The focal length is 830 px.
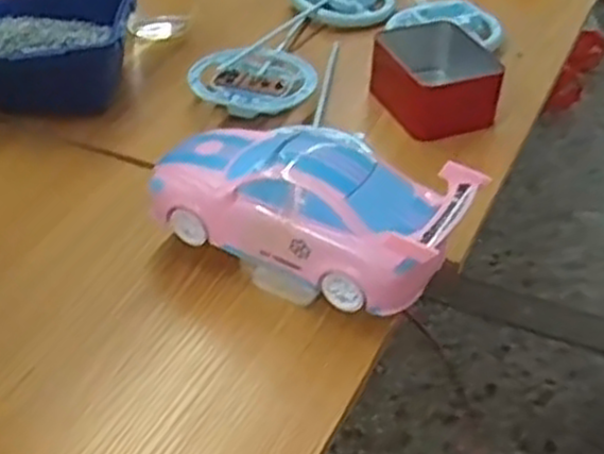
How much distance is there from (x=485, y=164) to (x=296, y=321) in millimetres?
210

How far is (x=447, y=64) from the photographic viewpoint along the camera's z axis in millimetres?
722

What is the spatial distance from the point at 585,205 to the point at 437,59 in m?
1.07

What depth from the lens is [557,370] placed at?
1410 mm

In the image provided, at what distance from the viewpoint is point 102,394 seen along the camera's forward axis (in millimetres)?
469

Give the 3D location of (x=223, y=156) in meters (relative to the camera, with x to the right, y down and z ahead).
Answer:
(-0.049, -0.043, 0.518)

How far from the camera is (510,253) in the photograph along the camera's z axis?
1585mm

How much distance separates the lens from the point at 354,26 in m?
0.77

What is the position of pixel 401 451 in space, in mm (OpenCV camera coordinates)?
(157, 355, 1300)

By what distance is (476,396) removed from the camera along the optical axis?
1.38 metres

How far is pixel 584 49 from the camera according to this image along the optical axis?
1.79 m

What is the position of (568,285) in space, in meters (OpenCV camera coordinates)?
(0.491, 0.111, 1.556)

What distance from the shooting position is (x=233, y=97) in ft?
2.15

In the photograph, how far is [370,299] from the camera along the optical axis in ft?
1.55
